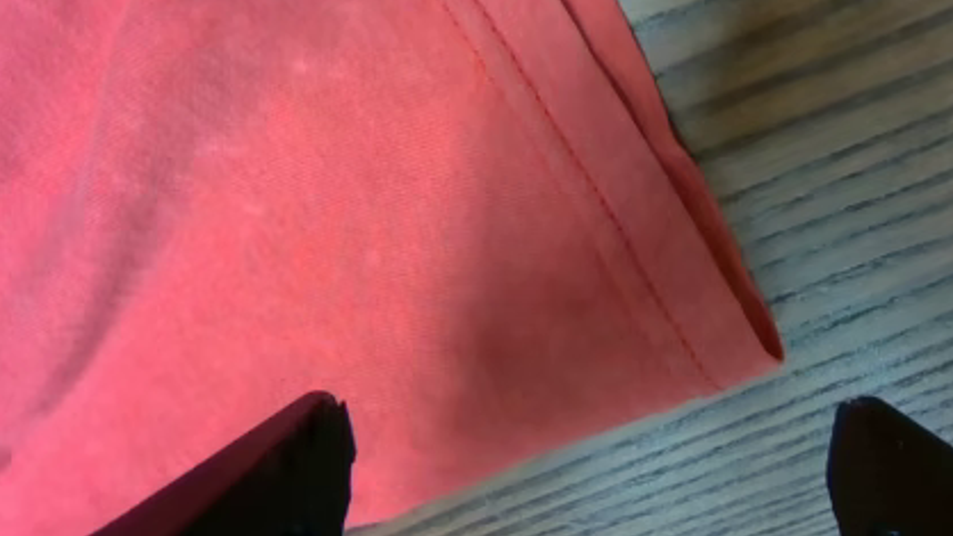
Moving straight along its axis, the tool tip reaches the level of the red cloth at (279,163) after 2.4 in.
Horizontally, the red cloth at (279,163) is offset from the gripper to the left.
